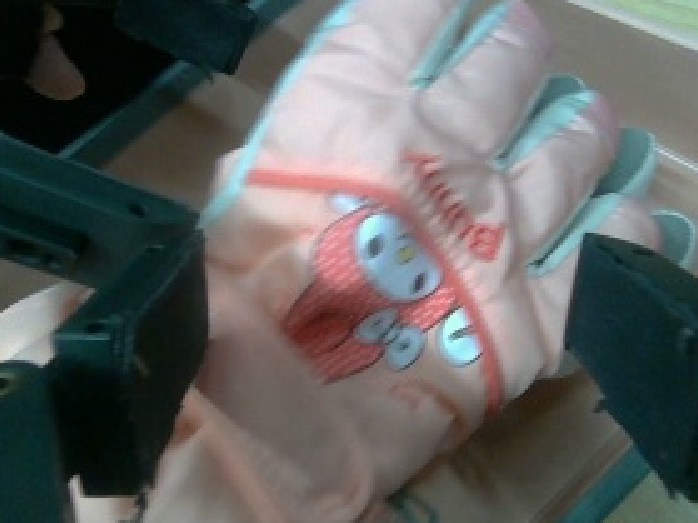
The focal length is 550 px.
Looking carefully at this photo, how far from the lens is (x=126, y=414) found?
0.064 meters

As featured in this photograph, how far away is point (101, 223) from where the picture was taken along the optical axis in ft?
0.300

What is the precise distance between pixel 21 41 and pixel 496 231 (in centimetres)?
14.3

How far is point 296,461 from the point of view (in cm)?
11.5

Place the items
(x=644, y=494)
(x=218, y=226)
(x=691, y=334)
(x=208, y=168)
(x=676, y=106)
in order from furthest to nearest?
(x=208, y=168)
(x=676, y=106)
(x=644, y=494)
(x=218, y=226)
(x=691, y=334)

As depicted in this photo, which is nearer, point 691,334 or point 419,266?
point 691,334

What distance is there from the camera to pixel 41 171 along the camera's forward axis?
10.2cm

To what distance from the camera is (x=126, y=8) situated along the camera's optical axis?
16.3cm

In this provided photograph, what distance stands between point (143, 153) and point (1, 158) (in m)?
0.120

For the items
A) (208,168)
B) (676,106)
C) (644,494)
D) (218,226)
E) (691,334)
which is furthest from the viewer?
(208,168)

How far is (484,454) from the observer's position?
18.8cm

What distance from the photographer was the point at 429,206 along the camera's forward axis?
0.125 m

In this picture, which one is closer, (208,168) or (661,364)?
(661,364)

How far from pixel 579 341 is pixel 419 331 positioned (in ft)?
0.138

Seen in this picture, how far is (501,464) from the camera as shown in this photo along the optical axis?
0.186 m

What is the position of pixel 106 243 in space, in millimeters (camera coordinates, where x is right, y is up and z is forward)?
(-42, 3, 94)

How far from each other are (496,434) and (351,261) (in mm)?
104

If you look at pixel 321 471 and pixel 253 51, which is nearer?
pixel 321 471

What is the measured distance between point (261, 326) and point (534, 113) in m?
0.096

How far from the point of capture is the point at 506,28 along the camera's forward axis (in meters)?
0.141

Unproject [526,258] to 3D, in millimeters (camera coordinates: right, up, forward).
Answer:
(43, 1, 132)

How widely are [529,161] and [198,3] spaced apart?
110 millimetres

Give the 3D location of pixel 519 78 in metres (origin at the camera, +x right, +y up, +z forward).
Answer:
(0.044, 0.048, 0.141)
